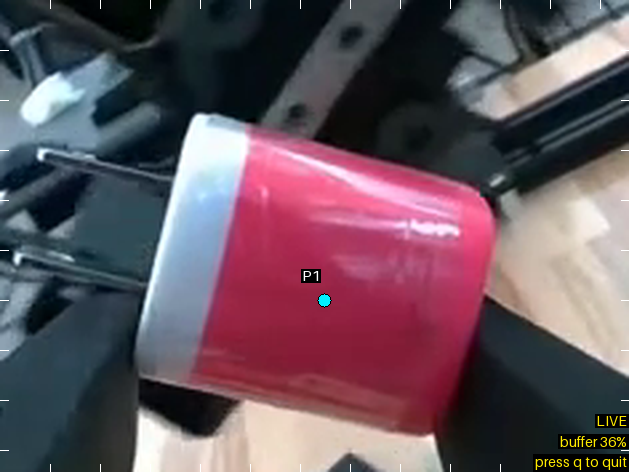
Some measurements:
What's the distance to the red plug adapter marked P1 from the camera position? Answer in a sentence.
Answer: In camera coordinates, the red plug adapter marked P1 has a depth of 87 millimeters.
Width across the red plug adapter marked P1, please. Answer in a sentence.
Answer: The breadth of the red plug adapter marked P1 is about 34 millimeters.
